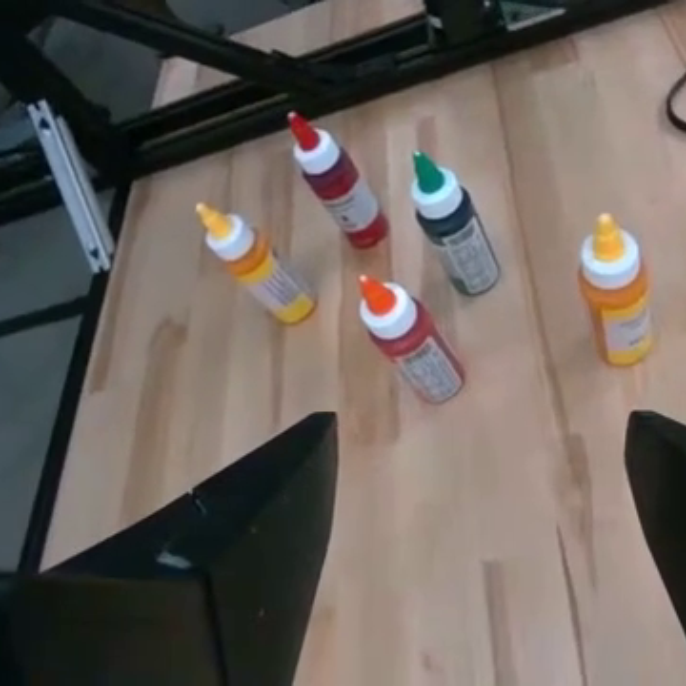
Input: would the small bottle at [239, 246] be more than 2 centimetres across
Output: Yes
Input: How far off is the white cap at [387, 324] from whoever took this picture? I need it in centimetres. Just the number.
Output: 32.4
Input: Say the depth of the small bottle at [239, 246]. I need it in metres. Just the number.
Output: 0.396
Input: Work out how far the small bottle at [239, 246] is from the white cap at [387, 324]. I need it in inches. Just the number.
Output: 5.3
